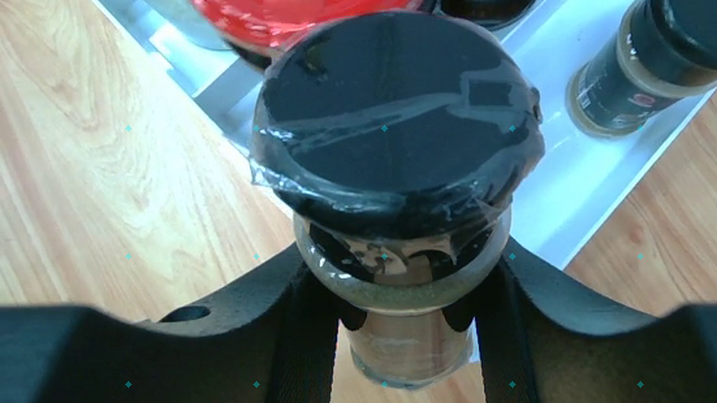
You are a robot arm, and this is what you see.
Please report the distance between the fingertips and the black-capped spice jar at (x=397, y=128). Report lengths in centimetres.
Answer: 8
